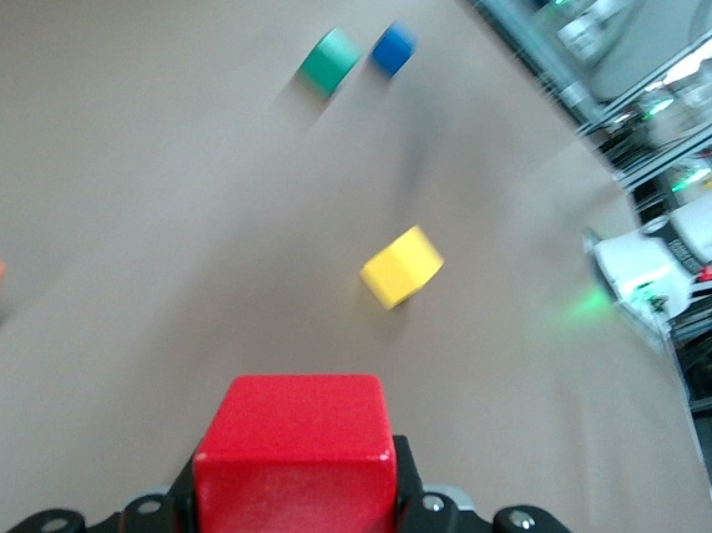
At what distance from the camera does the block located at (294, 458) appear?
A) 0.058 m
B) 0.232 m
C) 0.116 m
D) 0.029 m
C)

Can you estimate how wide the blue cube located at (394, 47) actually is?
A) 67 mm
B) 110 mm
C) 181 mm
A)

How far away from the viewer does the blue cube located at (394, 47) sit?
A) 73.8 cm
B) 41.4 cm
A)

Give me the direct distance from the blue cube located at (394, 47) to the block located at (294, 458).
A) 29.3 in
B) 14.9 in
A)

